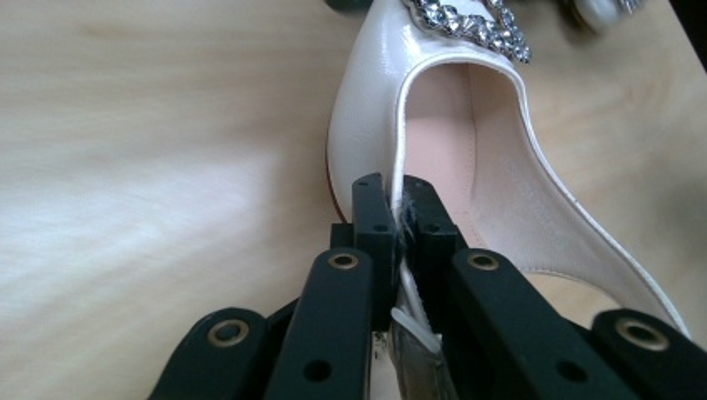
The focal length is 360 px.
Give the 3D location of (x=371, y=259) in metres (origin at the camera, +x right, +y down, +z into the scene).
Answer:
(0.003, 0.012, 0.073)

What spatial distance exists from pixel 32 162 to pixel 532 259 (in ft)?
0.66

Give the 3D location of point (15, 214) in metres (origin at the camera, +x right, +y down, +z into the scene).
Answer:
(-0.123, 0.005, 0.131)

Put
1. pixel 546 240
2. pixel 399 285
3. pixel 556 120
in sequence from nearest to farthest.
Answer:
1. pixel 399 285
2. pixel 546 240
3. pixel 556 120

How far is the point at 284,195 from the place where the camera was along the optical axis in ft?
0.58

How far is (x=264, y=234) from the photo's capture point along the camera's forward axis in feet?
0.55

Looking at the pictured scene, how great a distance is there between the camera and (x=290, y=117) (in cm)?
18.9

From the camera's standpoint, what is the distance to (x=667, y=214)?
0.33 meters

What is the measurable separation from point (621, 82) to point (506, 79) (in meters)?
0.31

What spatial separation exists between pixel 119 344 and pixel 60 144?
8.2cm

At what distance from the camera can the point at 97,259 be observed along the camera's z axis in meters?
0.14

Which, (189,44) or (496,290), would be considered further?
(189,44)

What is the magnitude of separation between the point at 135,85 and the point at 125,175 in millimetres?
42

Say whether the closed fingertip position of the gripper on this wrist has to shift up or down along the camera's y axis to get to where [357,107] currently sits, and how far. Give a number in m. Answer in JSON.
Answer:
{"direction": "up", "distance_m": 0.031}

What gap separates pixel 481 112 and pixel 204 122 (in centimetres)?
12.6

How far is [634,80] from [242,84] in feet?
1.30

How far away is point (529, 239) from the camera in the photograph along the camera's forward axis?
144mm

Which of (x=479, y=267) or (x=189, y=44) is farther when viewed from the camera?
(x=189, y=44)

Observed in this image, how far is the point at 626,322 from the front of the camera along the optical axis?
6.0 centimetres

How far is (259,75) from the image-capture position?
0.19m

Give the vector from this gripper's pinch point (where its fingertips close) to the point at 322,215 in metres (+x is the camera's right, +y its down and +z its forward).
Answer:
(-0.025, 0.006, 0.071)

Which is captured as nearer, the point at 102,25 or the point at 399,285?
the point at 399,285

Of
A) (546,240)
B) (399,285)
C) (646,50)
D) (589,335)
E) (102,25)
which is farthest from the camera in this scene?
(646,50)

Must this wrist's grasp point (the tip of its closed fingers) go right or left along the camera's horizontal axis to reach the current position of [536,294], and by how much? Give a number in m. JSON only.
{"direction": "right", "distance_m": 0.022}

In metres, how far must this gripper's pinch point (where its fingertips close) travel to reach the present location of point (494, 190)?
0.06

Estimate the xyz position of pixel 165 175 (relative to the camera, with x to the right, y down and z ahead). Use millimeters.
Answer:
(-81, -11, 156)

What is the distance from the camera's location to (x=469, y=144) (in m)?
0.16
